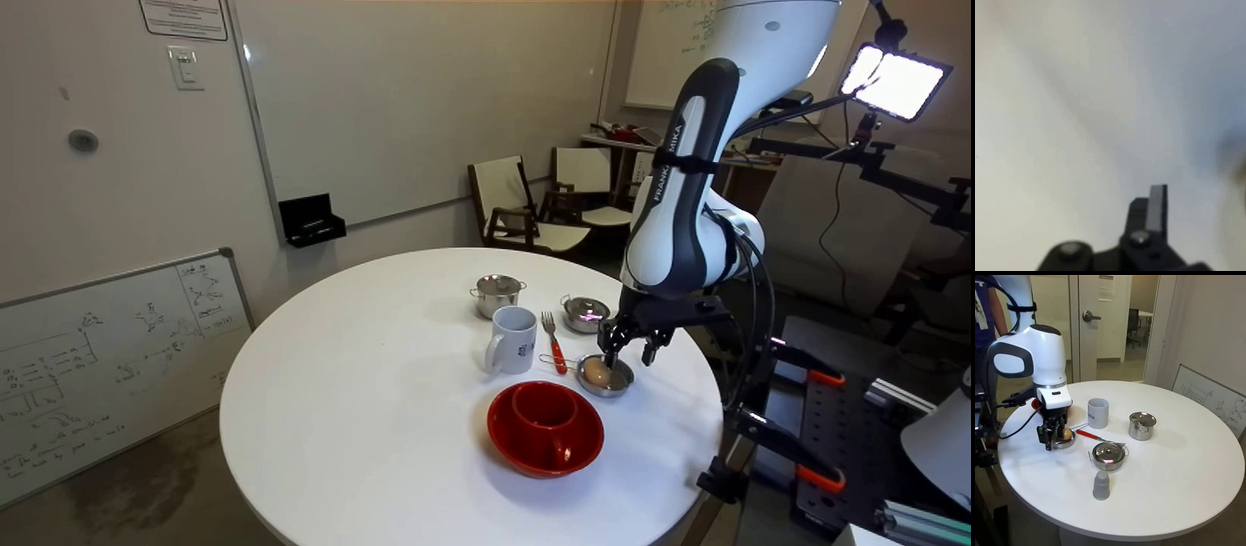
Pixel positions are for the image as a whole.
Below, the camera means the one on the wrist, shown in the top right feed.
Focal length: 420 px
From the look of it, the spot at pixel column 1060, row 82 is 0.183 m from the camera.
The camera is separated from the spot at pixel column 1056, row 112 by 0.188 m.
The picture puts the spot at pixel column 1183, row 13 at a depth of 0.167 m.
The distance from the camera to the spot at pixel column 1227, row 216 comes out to 0.190 m.
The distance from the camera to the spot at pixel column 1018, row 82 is 0.186 m.
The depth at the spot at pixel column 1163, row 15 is 0.169 m.
